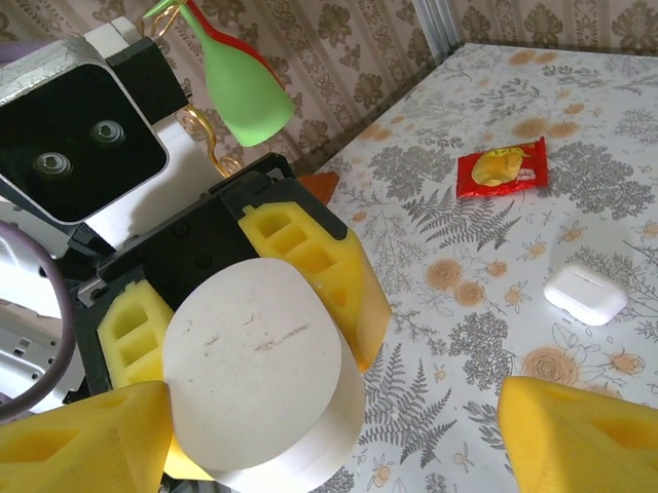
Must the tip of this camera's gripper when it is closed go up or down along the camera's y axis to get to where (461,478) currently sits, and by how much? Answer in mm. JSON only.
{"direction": "down", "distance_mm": 149}

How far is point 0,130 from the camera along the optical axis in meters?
0.102

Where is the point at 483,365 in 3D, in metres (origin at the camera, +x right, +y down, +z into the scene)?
(0.138, 0.108, 0.363)

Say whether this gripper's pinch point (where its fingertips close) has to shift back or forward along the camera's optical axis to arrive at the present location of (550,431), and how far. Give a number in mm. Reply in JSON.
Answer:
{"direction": "back", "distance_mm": 19}

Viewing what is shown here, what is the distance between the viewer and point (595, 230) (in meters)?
0.388

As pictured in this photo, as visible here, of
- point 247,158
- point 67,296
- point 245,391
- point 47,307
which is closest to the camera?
point 245,391

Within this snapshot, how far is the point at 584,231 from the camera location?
1.292ft

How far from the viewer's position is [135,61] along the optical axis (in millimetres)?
123

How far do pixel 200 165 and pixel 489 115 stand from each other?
0.527m

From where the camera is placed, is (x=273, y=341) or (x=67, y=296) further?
(x=67, y=296)

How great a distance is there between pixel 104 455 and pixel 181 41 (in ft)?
2.215

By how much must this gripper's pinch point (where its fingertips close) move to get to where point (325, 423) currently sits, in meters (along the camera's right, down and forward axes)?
(-0.003, 0.000, -0.013)

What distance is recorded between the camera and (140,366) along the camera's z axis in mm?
107

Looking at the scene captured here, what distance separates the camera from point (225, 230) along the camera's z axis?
14.8 cm

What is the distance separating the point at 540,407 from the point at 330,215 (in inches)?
3.01

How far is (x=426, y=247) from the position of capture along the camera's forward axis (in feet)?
1.592

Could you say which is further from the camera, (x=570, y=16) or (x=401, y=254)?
(x=570, y=16)

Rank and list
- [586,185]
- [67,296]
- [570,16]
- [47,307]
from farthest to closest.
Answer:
1. [570,16]
2. [586,185]
3. [47,307]
4. [67,296]

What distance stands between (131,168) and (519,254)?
38.9cm

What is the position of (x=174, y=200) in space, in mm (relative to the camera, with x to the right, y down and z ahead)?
(-63, -18, 160)

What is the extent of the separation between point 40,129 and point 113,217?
4.9 centimetres

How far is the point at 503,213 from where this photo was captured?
45.8cm

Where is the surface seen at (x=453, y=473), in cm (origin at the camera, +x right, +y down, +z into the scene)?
(9.8, 18.4, 32.1)

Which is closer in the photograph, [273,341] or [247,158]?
[273,341]

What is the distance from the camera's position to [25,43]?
0.532 metres

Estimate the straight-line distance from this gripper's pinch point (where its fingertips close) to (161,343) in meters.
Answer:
0.052

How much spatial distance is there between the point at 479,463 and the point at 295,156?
0.611 metres
